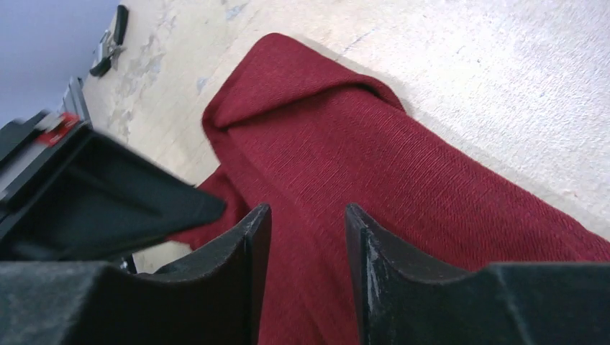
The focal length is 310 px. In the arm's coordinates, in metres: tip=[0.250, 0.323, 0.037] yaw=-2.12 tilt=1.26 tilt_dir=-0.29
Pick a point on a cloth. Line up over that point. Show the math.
Cloth: at (321, 145)
Where the gripper would land: (327, 213)
Gap right in the picture ≈ -0.002 m
Gap up in the picture ≈ 0.038 m
Picture right, in the arm's axes = (cos(yaw), sin(yaw)) = (cos(-2.12), sin(-2.12)) = (-0.522, -0.853)
Picture up, in the arm's axes = (-sin(yaw), cos(yaw)) = (0.853, -0.522)
Move = gap right · picture right + gap up · picture up = -0.002 · (-0.522, -0.853) + 0.038 · (0.853, -0.522) = (0.033, -0.018) m
Goal = tip + move = (0.250, 0.323) + (0.033, -0.018) = (0.283, 0.305) m
Length of the move = √(0.033² + (-0.018)²) = 0.038 m
Lined up already (within 0.02 m)? 0.038 ≥ 0.02, so no
